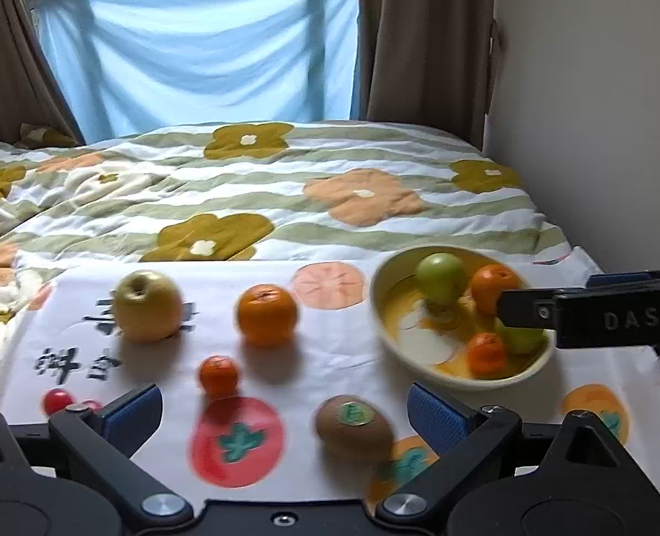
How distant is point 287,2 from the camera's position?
4.397ft

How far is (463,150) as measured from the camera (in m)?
1.284

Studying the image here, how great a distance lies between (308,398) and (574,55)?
116.9cm

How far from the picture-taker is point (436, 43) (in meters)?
1.345

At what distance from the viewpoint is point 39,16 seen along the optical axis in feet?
3.663

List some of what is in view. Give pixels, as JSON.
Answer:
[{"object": "bowl", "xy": [402, 347]}]

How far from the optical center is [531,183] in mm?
1240

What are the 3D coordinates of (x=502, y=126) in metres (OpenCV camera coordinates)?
(0.650, -0.527, 1.368)

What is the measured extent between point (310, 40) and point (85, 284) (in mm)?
1395

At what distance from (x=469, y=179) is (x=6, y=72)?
1.780m

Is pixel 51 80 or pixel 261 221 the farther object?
pixel 51 80

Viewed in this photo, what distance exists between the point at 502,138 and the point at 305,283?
1.250 metres

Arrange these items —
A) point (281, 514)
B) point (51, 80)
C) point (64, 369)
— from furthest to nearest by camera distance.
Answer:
point (51, 80) → point (64, 369) → point (281, 514)

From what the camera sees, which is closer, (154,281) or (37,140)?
(154,281)

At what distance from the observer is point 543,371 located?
0.363 metres

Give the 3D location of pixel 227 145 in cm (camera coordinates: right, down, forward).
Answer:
(-31.2, -38.3, 120.6)

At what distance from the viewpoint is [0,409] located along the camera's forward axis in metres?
0.279

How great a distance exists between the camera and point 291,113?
1.616 metres
